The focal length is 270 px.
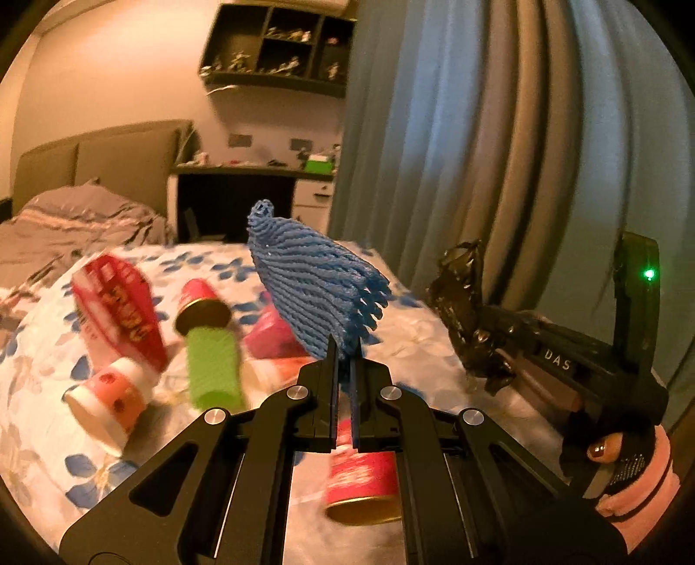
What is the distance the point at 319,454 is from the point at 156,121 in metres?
2.142

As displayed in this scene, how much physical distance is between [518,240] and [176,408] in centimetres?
62.4

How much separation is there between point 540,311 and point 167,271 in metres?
0.807

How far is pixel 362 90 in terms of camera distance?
1.083 meters

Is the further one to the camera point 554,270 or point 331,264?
point 554,270

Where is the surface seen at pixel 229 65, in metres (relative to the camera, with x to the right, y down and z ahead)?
(-0.779, -1.435, 1.242)

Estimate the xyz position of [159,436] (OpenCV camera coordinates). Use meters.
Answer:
(-0.176, 0.152, 0.171)

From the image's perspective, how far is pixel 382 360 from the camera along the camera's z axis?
0.349 meters

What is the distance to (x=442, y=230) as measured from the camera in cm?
66.3

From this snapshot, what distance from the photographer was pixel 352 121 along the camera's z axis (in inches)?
47.66

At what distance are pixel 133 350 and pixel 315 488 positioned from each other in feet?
0.795

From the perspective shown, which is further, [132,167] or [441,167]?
[132,167]

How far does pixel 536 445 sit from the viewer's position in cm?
20.7

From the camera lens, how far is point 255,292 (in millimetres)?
454

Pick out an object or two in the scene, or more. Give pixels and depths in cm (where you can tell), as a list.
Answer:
- bed (413, 343): 39.3 cm
- green foam sleeve (215, 370): 23.7 cm
- blue foam net (317, 283)
- red carton (117, 309): 21.7 cm

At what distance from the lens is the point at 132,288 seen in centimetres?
23.8

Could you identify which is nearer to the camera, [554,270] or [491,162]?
[554,270]

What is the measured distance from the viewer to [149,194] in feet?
4.150
